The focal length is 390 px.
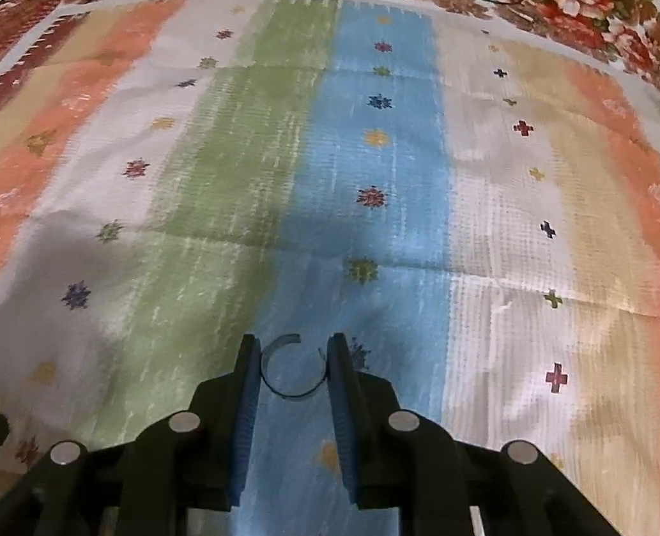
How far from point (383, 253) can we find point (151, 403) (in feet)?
0.582

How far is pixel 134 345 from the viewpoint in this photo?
223mm

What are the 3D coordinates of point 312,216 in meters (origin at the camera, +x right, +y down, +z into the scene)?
(-0.012, -0.036, 0.274)

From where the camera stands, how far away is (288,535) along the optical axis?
0.175 meters

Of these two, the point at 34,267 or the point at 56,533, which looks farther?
the point at 34,267

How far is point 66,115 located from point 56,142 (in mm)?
45

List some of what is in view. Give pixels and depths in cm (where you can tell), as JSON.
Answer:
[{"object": "striped cloth", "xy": [488, 199], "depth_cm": 28.9}, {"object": "thin dark open bangle", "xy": [290, 391]}]

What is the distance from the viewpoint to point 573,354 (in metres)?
0.234

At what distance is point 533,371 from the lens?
0.747ft

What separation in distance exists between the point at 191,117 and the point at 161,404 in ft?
0.814

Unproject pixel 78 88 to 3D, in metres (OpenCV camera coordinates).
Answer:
(-0.282, -0.204, 0.345)

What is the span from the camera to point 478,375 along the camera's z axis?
0.741ft

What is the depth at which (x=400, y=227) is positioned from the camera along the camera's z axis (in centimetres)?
27.3

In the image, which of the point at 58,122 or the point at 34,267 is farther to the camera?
the point at 58,122

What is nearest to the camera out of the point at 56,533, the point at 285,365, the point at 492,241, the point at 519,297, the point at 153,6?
the point at 56,533

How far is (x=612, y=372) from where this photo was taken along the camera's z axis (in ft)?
0.746

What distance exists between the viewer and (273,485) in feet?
0.622

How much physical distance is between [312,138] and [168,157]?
122mm
